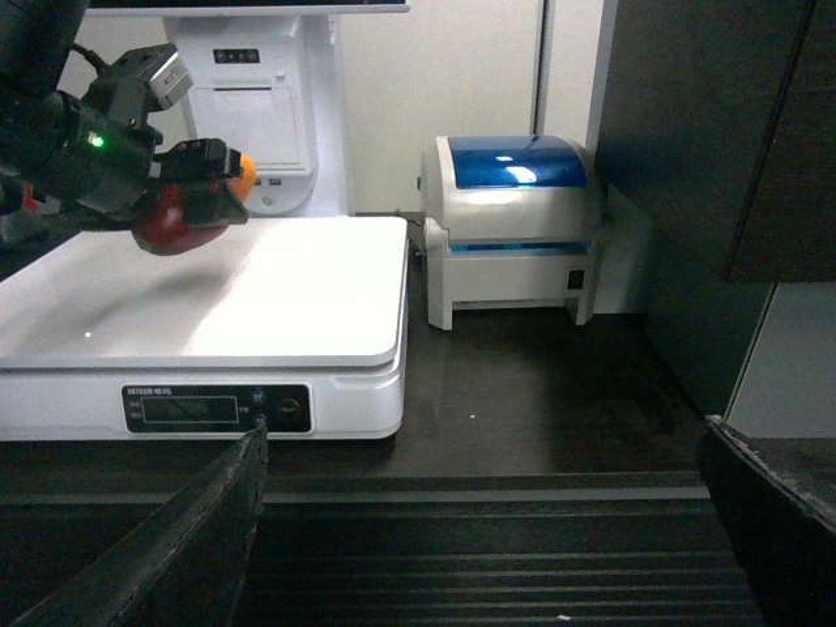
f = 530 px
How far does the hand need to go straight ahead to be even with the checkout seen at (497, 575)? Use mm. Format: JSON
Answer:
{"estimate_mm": 188}
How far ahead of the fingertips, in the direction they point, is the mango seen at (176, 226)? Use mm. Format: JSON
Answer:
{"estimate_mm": 264}
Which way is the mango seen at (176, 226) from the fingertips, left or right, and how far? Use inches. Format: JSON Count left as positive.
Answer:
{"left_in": 7.2}
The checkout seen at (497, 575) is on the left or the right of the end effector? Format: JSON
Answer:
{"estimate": "right"}
